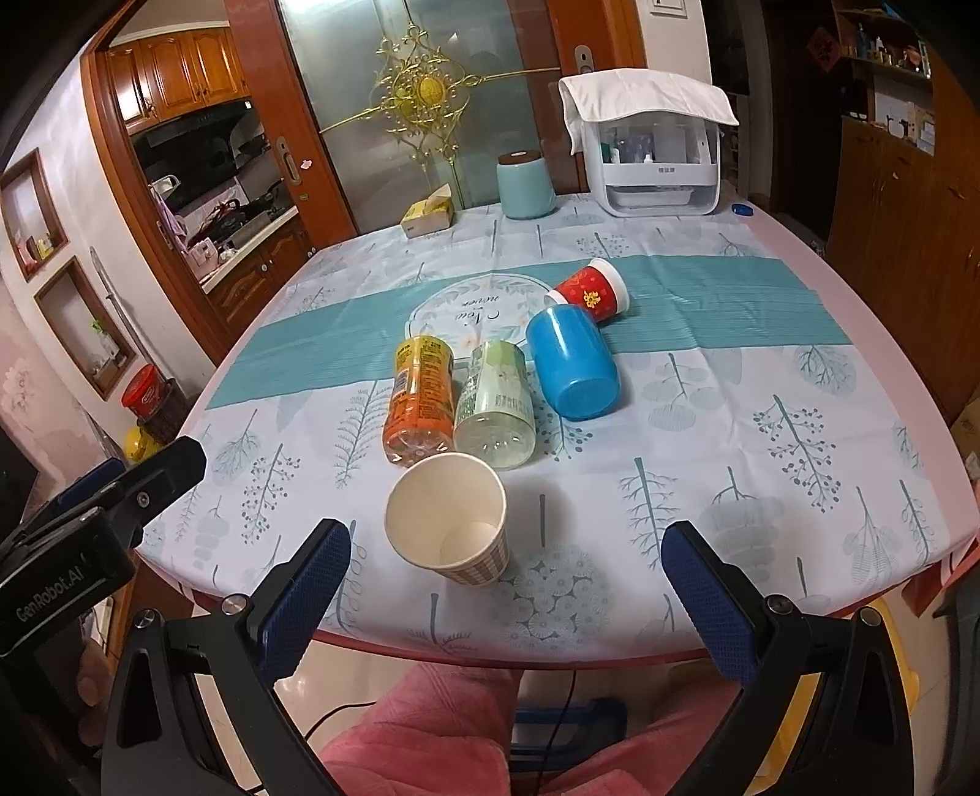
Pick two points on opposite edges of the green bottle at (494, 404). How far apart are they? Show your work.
True span ≈ 7.4 cm
Edge pixels: (457, 404), (532, 404)
Span in pixels = 532 - 457 = 75 px
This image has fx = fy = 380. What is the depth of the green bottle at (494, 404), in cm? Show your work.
Distance from the camera = focal length × true span / span in pixels = 380 × 7.4 / 75 = 37.5 cm
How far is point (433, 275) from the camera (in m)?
0.74
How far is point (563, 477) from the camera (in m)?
0.38
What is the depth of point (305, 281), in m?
0.95
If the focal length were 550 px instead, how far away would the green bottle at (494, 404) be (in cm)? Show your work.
Distance from the camera = focal length × true span / span in pixels = 550 × 7.4 / 75 = 54.3 cm
